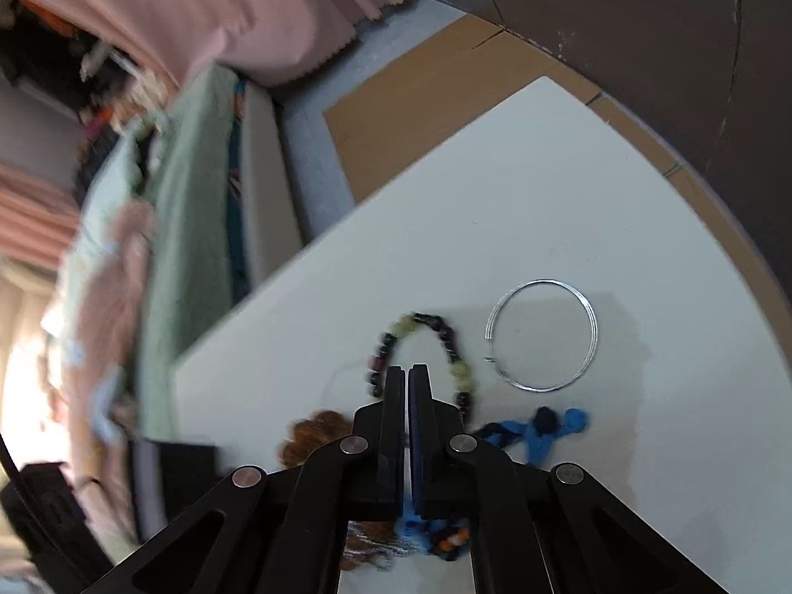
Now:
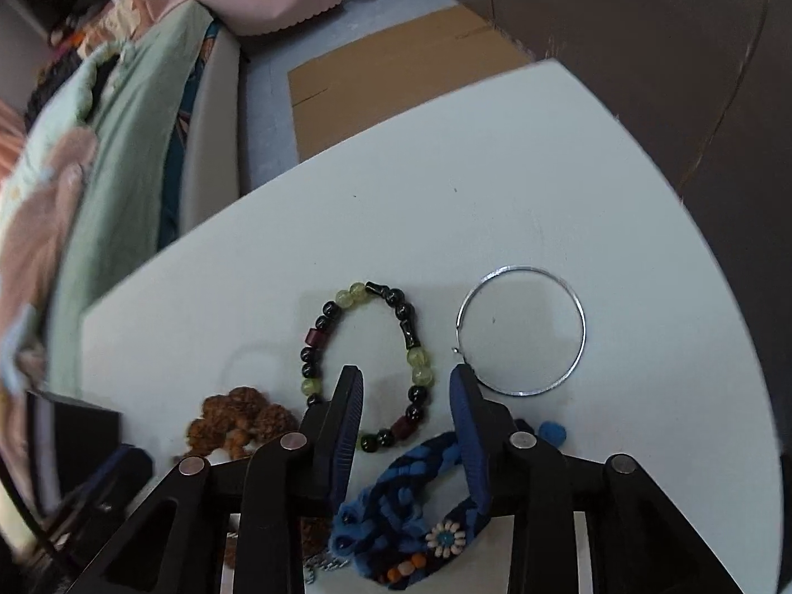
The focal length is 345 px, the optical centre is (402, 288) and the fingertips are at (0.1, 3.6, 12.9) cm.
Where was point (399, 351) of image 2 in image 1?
[445, 366]
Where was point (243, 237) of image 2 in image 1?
[310, 285]
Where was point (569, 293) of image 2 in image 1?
[581, 299]
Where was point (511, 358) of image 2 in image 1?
[536, 360]
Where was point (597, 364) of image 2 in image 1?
[613, 358]
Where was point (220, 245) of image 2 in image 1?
[291, 294]
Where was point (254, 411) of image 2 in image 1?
[333, 428]
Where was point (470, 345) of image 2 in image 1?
[501, 354]
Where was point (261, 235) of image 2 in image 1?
[325, 282]
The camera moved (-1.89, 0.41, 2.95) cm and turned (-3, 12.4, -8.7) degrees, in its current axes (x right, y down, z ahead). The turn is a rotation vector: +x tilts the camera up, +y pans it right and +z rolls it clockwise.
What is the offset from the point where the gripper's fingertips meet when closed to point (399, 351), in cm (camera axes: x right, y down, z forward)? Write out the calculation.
Same point in image 1: (445, 366)
Lens distortion: small
With the camera's turn undone = (445, 366) rotated by (3, -12.4, 8.7) degrees = (359, 347)
Parallax in x = 359 - 399 = -40 px
Pixels from centre = 359 - 402 = -43 px
Depth = (focal length * move right - pixels from centre * move ahead) / parallax = (345 * (-1.89) - (-43) * 2.95) / (-40) = (-652.05 - (-126.85)) / (-40) = -525.2 / (-40) = 13.1 cm
Right of the camera = (x - centre x) * depth / focal length = (399 - 402) * 13.1 / 345 = -0.1 cm
Down from the camera = (y - centre y) * depth / focal length = (351 - 288) * 13.1 / 345 = 2.4 cm
From the fingertips = (right, down, depth) - fingertips = (-0.1, 2.4, 13.1) - (0.1, 3.6, 12.9) = (-0.2, -1.2, 0.2) cm
Is that point where the fingertips would close? maybe
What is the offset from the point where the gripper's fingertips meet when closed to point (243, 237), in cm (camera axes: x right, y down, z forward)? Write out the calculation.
Same point in image 1: (310, 285)
Lens distortion: too large to triangulate
Estimated depth ≈ 18.3 cm
Right of the camera ≈ -9.2 cm
Down from the camera ≈ -3.0 cm
From the fingertips = (right, down, depth) - fingertips = (-9.2, -3.0, 18.3) - (0.1, 3.6, 12.9) = (-9.3, -6.6, 5.4) cm
Is that point where the fingertips would close? no
